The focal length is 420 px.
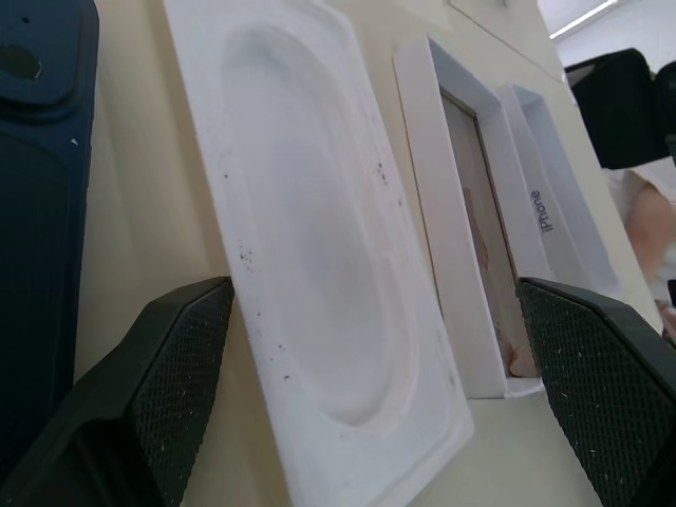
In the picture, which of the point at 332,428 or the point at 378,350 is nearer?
the point at 332,428

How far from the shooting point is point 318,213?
140 mm

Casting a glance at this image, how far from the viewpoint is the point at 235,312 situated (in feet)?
0.336

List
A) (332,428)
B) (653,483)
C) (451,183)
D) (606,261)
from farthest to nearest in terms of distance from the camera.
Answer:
(606,261) > (451,183) > (332,428) > (653,483)

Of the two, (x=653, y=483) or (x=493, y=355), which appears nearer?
(x=653, y=483)

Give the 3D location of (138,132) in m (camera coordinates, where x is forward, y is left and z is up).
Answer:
(0.103, 0.049, 0.031)

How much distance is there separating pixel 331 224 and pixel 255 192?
0.032 m

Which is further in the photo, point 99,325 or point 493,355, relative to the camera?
point 493,355

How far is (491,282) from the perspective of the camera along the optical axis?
224 millimetres

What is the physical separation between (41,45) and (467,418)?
6.69 inches

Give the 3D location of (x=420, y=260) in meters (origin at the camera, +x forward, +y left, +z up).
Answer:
(0.164, -0.032, -0.002)

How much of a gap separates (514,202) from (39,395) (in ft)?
0.839

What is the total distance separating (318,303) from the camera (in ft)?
0.414

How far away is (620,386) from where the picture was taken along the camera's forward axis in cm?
6.4

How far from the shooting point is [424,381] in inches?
5.71

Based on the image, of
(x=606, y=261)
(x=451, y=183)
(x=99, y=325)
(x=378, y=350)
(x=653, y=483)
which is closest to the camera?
(x=653, y=483)

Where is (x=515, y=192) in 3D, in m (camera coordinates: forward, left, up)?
(0.261, -0.112, 0.040)

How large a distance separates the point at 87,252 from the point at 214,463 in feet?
0.168

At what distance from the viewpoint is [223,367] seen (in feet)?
0.314

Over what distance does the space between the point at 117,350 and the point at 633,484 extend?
0.081 meters

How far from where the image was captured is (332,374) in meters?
0.120

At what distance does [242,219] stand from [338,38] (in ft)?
0.338

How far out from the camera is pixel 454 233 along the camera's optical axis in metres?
0.184
